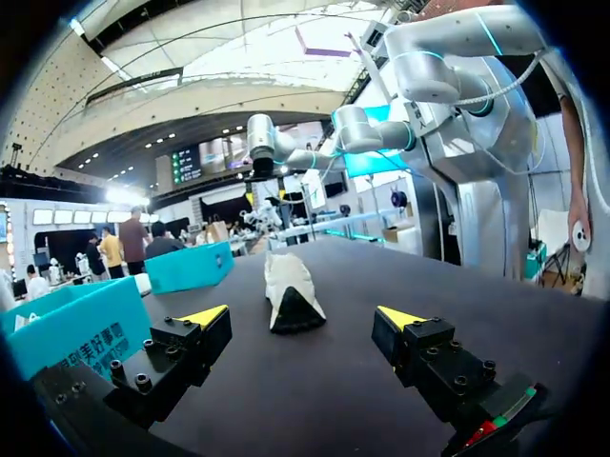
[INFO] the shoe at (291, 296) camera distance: 0.28 m.
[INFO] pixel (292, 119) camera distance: 6.05 m.
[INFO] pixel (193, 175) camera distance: 5.90 m.
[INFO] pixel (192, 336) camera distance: 0.06 m.
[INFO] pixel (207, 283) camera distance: 0.65 m.
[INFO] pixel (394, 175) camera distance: 3.61 m.
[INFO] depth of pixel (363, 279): 0.47 m.
